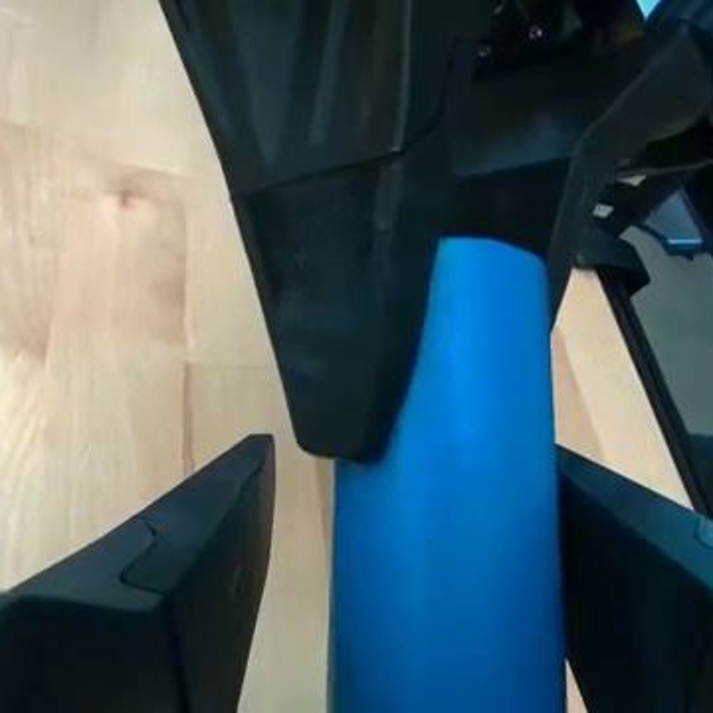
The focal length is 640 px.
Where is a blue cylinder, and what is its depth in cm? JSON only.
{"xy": [450, 644], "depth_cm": 7.3}
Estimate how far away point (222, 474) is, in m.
0.09
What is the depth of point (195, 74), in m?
0.09
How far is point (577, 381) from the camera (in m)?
0.31
